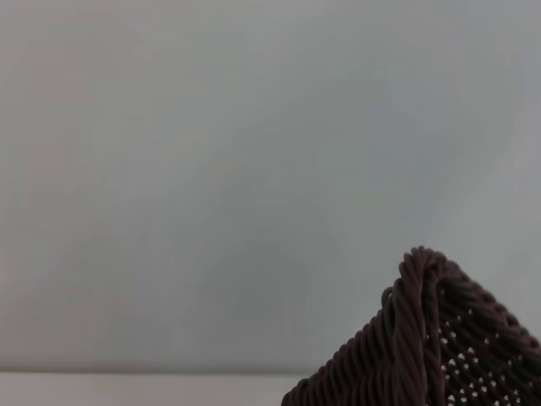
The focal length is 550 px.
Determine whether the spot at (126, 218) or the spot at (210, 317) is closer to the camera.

spot at (126, 218)

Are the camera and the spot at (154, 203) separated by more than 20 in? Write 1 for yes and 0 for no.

0

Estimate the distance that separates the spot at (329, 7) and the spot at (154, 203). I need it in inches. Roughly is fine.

7

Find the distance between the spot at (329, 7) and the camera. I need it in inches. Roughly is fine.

14

